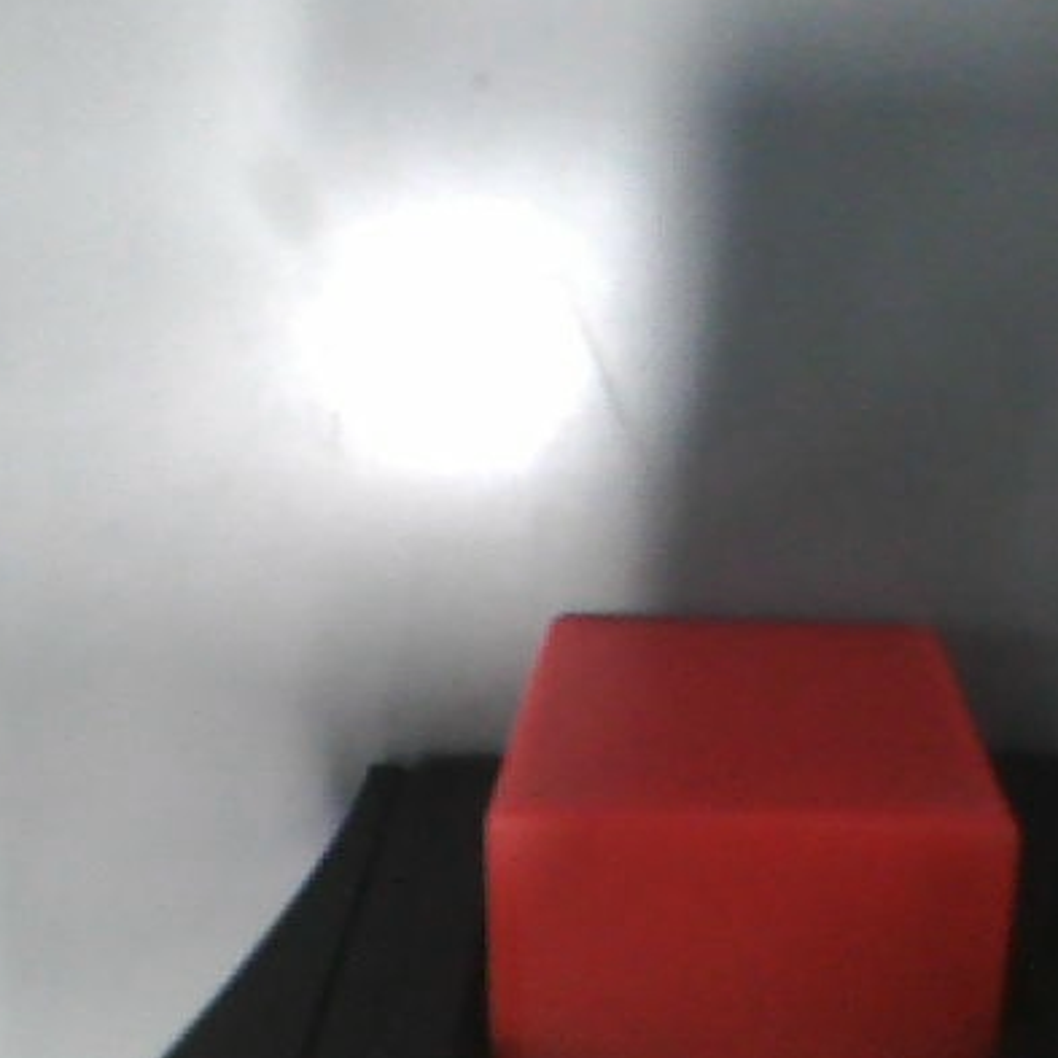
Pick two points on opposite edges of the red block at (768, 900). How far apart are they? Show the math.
Physical size ~ 3.3 cm
Edges: (491, 900), (1010, 900)
Apparent size = 1010 - 491 = 519 px
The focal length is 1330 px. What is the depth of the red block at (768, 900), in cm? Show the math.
Distance from the camera = focal length * physical size / apparent size = 1330 * 3.3 / 519 = 8.5 cm
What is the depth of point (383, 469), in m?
0.115
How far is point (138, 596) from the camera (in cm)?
11.9
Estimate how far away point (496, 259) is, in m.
0.109
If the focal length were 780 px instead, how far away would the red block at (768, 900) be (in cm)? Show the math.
Distance from the camera = focal length * physical size / apparent size = 780 * 3.3 / 519 = 5.0 cm
